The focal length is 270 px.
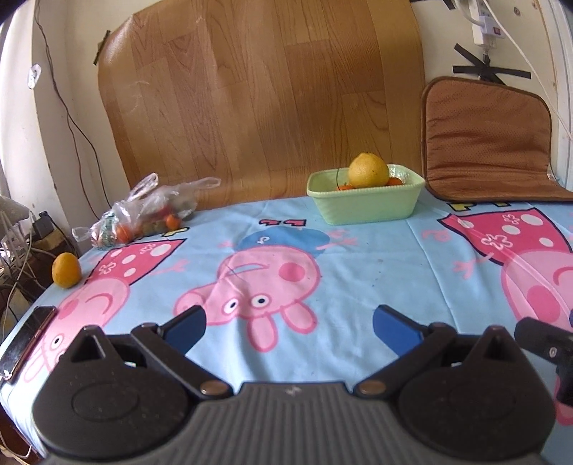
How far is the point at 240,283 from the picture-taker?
29.2cm

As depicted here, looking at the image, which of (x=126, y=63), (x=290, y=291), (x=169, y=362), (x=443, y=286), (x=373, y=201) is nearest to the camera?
(x=169, y=362)

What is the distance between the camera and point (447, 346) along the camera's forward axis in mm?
76

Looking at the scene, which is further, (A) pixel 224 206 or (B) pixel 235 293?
(A) pixel 224 206

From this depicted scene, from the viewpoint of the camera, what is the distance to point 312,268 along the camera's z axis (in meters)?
0.293

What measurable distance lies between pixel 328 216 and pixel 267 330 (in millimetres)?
204

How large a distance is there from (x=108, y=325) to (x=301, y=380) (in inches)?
9.46

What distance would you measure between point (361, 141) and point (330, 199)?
0.792ft

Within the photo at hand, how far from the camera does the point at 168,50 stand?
0.434 meters

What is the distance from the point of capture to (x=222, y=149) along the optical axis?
1.841ft

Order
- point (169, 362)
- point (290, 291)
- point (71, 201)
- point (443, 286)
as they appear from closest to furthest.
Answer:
point (169, 362), point (443, 286), point (290, 291), point (71, 201)

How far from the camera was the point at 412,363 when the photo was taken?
0.068 meters

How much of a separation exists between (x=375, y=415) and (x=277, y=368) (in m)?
0.151

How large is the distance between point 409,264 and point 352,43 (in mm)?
420

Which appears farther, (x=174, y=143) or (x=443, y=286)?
(x=174, y=143)

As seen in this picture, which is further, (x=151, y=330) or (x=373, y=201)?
(x=373, y=201)

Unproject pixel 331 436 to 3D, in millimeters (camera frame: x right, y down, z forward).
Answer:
(8, 39, 44)

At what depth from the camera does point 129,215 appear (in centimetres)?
46.5

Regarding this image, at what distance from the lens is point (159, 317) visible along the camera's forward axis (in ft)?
0.849

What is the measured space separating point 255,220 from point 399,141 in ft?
1.112

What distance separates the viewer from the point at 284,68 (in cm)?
43.8

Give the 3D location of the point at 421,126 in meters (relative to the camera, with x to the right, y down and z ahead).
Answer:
(0.263, -0.246, 0.462)

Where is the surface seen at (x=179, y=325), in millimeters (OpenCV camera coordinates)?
(-51, 35, 107)
